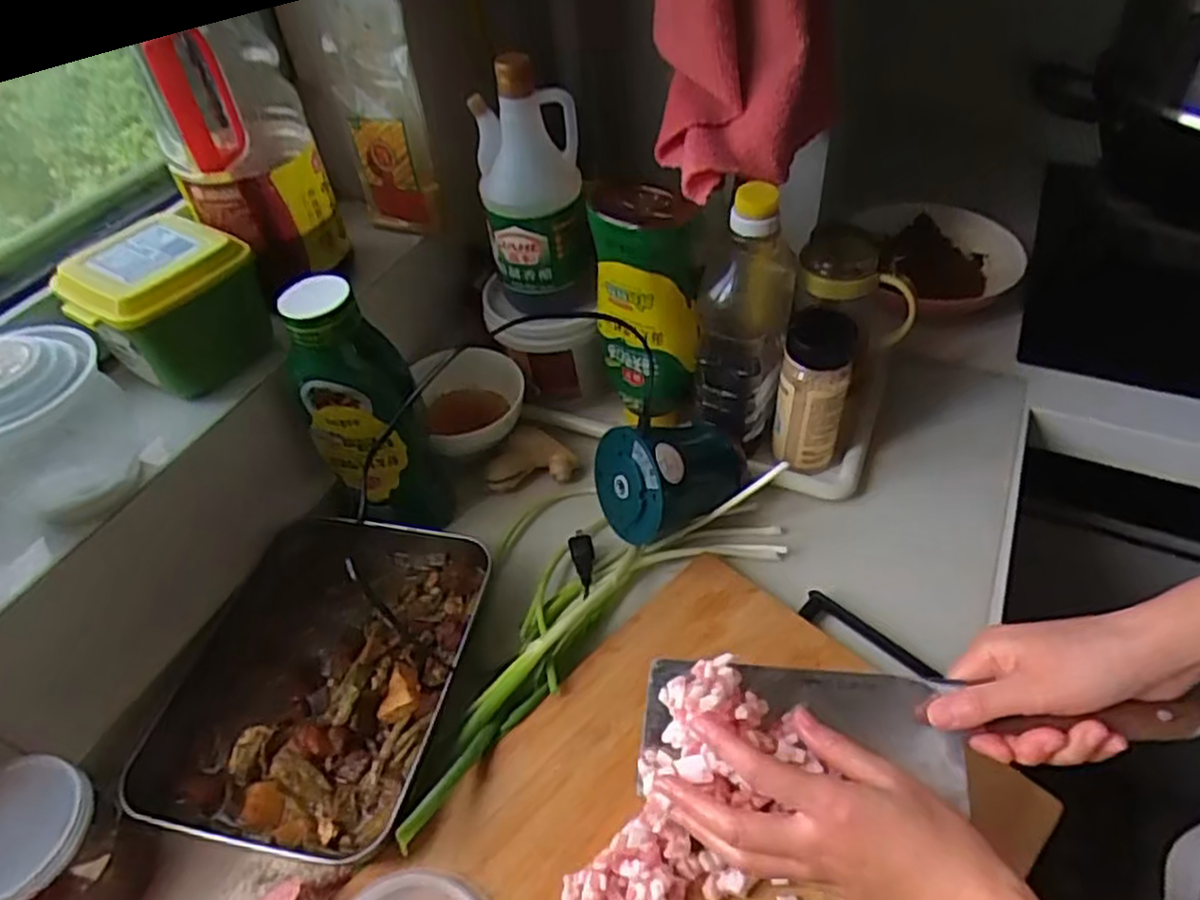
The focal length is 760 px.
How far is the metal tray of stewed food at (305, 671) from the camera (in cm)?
58.2
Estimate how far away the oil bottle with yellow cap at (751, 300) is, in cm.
66.7
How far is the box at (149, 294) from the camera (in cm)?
57.9
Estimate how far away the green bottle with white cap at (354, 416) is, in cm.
60.9
